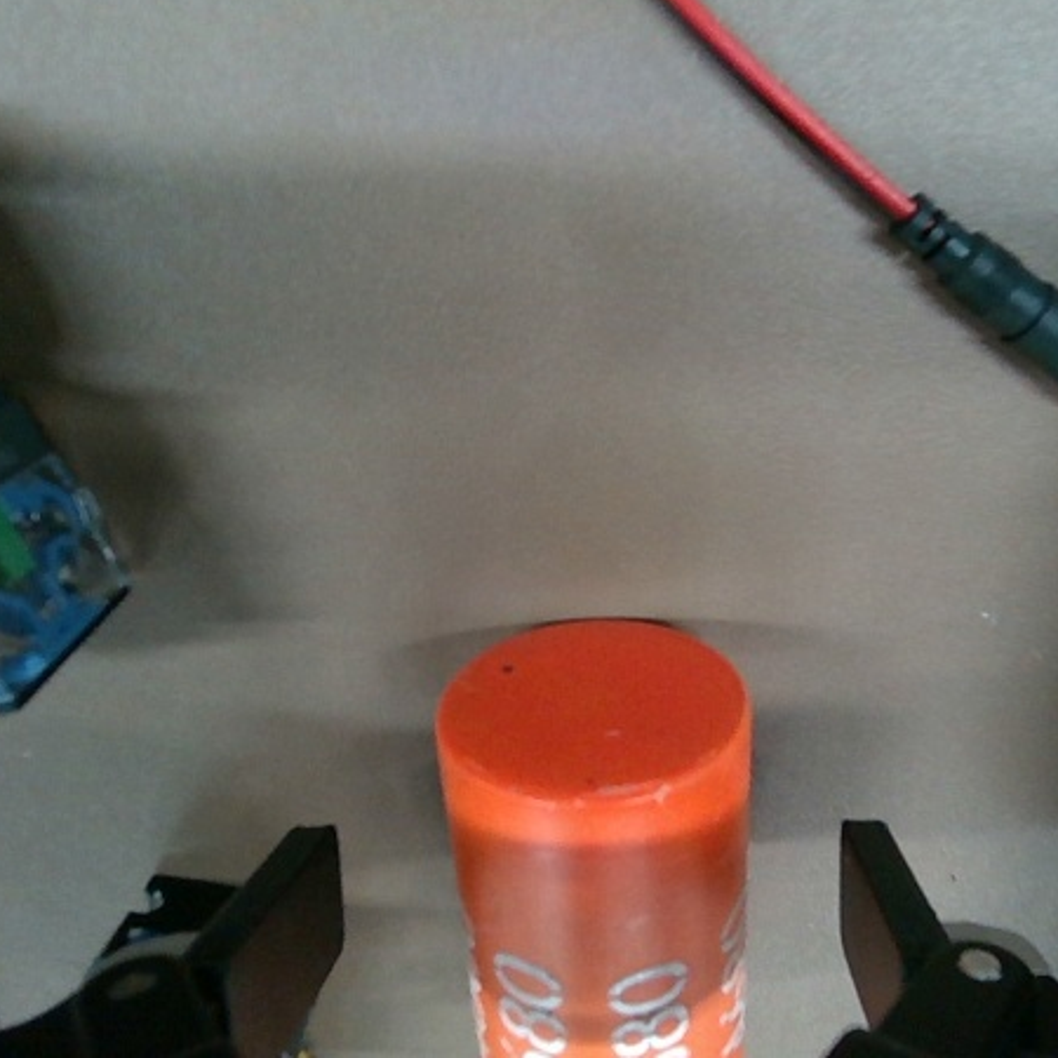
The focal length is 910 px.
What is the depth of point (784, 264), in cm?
13.3
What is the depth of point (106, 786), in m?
0.162
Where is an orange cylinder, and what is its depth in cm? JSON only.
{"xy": [591, 835], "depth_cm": 11.8}
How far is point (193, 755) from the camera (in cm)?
16.0
